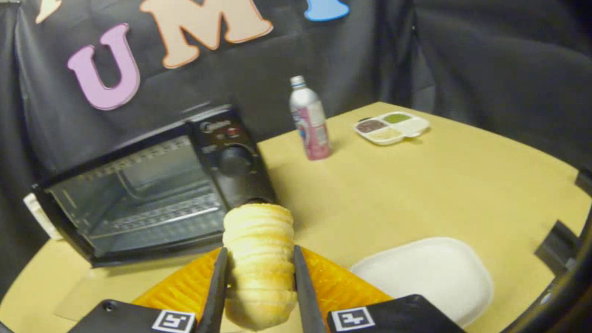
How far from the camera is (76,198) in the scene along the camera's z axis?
0.261m

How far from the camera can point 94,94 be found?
57.1cm

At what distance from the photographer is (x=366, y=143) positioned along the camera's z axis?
21.51 inches

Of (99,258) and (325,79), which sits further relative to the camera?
(325,79)

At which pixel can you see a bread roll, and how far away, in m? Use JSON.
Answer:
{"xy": [259, 263], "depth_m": 0.117}

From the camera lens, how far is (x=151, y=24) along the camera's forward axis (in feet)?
1.708

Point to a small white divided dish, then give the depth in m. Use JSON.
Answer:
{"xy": [392, 126], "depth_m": 0.558}

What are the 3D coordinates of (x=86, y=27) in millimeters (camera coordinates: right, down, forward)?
(-707, -555, 450)

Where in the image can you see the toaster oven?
[154, 190]

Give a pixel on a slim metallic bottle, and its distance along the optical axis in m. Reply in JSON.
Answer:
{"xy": [310, 119], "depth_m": 0.489}

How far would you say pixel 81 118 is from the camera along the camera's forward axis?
59.2 cm

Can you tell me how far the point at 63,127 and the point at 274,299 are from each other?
1.003 m

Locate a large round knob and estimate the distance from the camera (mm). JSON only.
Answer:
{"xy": [234, 160], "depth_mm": 236}

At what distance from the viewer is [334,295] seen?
8.8 centimetres

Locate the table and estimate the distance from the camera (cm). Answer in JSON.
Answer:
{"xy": [434, 196], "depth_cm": 31.4}

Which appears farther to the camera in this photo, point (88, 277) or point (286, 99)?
point (286, 99)

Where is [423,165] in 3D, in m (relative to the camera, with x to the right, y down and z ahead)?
(0.233, 0.001, 0.400)

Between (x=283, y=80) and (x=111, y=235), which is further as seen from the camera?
(x=283, y=80)

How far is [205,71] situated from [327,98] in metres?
0.403

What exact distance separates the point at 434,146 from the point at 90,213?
66.0 cm

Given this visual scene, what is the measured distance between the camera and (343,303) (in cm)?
8.1

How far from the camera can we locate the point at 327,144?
0.518 meters

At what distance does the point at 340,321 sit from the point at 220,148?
0.685 ft
